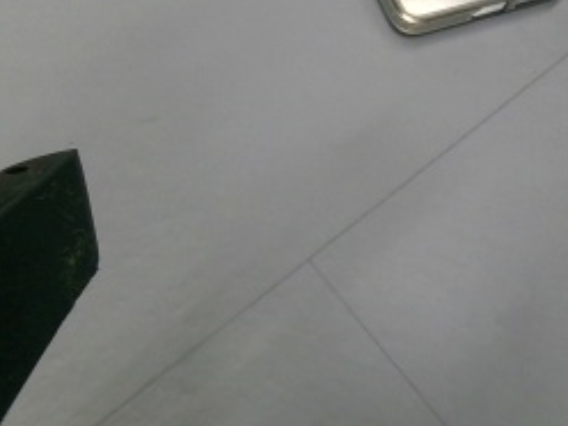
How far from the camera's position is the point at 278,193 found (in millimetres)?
170

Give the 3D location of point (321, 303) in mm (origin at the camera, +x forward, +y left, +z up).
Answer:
(159, -12, -29)

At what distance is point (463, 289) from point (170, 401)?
99 millimetres

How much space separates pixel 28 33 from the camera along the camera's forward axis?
0.18 meters

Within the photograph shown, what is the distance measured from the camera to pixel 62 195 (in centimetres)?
8.0

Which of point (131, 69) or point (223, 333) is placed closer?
point (223, 333)

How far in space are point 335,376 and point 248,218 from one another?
2.27 inches

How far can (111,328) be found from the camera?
0.15 metres

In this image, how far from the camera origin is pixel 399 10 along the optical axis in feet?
0.63

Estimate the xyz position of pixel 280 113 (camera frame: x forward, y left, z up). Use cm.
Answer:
(17.9, 0.1, 3.6)

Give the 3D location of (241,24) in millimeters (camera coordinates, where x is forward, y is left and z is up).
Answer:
(189, 16, 72)

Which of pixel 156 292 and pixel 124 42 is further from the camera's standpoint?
pixel 124 42

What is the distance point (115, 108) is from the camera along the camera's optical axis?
17.7 centimetres

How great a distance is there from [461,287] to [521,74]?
0.290 ft

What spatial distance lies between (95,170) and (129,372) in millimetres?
67

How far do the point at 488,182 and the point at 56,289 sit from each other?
14.6cm

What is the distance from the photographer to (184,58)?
18.4cm

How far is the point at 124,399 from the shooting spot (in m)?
0.15

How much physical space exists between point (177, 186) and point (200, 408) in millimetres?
71

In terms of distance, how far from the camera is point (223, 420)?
0.15m

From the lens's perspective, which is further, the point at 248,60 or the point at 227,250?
the point at 248,60
